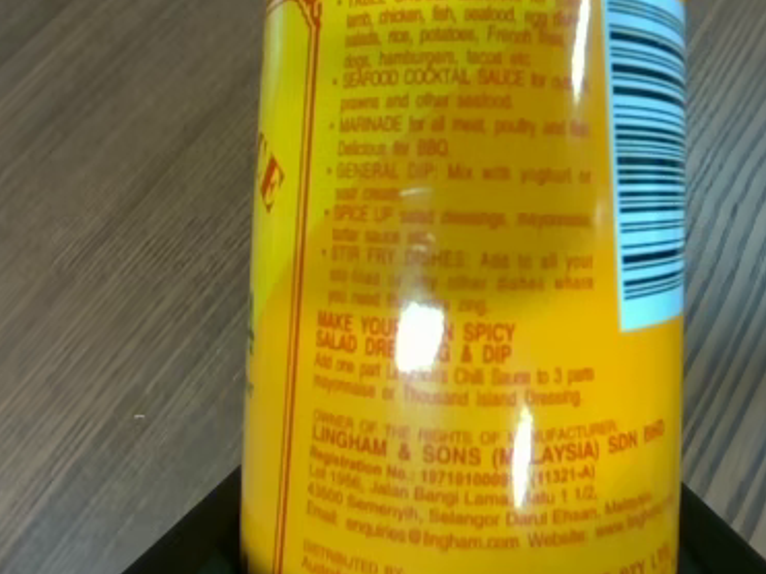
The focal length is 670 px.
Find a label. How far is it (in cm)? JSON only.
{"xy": [463, 378], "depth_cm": 5.5}
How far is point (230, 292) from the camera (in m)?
0.289
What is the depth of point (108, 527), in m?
0.255
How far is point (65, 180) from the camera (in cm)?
30.0
